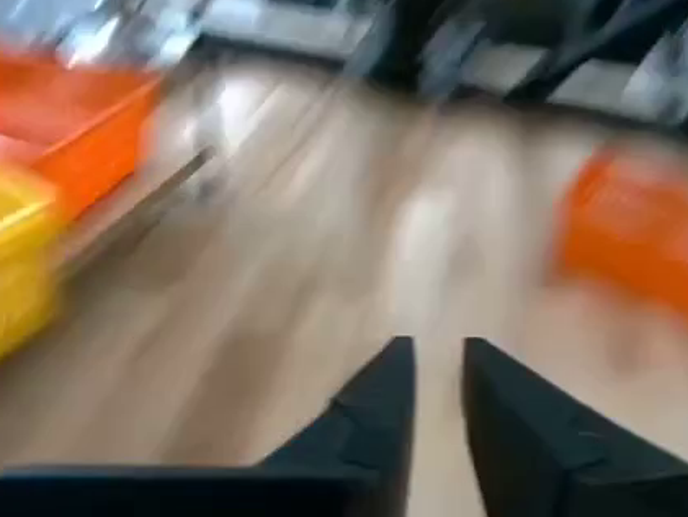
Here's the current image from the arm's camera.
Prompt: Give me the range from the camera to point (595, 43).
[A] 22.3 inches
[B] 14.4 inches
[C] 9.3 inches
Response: A

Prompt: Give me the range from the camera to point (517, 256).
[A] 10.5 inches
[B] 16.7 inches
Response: B

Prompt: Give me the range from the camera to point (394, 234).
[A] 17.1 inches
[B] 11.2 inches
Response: A

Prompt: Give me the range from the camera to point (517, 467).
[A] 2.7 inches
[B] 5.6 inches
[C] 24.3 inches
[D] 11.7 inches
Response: A

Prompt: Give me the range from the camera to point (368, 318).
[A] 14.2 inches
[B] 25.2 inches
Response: A

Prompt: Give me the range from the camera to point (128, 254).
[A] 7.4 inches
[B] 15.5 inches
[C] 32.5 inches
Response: B

